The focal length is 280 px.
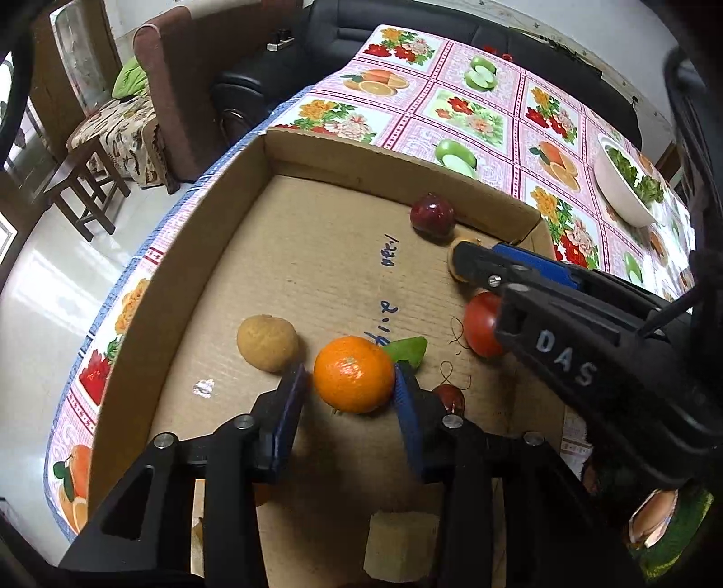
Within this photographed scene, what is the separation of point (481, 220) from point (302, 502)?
20.0 centimetres

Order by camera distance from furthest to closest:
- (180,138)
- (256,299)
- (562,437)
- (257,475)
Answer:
(180,138) → (256,299) → (562,437) → (257,475)

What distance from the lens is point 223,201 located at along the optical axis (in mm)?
148

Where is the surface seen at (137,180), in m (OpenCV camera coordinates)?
(-1.245, -0.687, 1.195)

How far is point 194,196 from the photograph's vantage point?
0.600 ft

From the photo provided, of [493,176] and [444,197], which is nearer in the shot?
[444,197]

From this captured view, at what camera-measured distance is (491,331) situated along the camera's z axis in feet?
0.400

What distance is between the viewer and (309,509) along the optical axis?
10.3 centimetres

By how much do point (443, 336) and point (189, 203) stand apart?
19.8 centimetres

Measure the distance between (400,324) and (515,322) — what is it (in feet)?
0.274

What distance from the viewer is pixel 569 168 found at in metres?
0.241

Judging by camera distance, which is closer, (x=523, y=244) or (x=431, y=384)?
(x=431, y=384)

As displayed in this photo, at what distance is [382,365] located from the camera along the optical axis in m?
0.110

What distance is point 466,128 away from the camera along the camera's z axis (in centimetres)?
24.0

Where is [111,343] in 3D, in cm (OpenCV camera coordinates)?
(-15.2, 3.0, 12.9)

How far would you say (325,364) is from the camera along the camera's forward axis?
4.30 inches

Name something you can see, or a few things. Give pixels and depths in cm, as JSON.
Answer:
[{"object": "box", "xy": [180, 253], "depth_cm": 12.5}]
